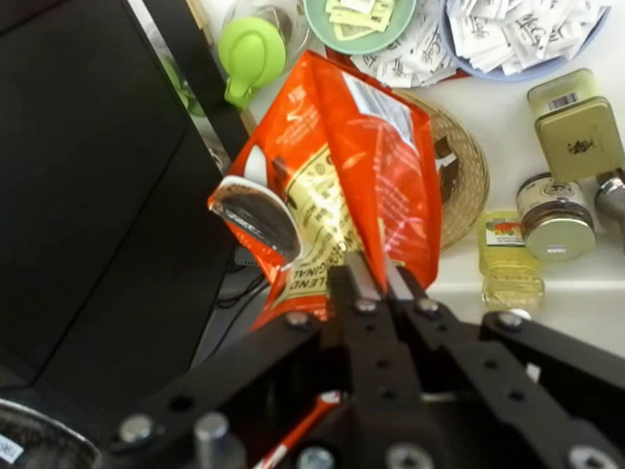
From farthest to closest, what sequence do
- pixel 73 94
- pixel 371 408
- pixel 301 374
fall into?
pixel 73 94
pixel 301 374
pixel 371 408

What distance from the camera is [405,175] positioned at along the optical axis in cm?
17.2

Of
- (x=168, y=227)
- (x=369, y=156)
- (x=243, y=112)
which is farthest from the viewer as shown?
(x=243, y=112)

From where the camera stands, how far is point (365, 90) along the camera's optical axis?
0.179 m

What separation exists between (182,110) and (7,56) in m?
0.224

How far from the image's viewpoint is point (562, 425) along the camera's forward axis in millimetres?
82

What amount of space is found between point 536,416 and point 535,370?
33 mm

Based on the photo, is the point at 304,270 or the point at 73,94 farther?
the point at 73,94

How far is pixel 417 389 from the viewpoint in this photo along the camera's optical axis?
92 mm

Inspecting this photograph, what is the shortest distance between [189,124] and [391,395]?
19.68 inches

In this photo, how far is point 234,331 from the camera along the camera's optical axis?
0.734 metres

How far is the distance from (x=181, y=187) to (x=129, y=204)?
0.089 m

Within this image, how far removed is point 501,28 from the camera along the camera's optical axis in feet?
1.661

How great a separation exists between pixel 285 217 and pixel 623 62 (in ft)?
1.778

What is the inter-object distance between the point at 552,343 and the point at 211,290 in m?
0.446

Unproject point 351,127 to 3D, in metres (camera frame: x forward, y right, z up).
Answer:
(0.170, 0.014, 0.038)

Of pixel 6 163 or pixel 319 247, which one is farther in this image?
pixel 6 163

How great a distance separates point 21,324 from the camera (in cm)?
30.3

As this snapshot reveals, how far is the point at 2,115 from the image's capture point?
0.306m

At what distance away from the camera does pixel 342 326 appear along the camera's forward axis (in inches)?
4.78

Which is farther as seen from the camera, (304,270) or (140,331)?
(140,331)

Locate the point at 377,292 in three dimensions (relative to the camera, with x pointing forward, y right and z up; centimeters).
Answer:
(14.4, 1.9, -1.7)

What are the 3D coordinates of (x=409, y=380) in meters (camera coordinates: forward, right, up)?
(0.094, 0.019, -0.028)
